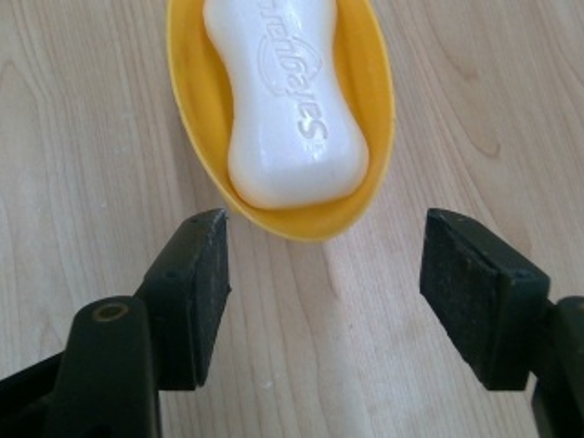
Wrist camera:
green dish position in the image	not in view
